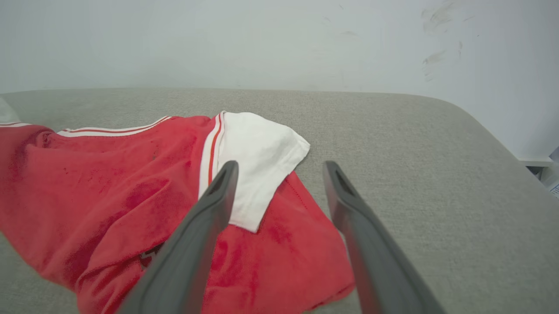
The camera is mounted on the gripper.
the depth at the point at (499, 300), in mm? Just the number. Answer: 147
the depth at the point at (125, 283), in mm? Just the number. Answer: 129
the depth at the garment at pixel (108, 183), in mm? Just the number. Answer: 198
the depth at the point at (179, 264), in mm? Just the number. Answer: 61
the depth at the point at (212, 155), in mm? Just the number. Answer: 223
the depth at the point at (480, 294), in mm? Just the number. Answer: 150
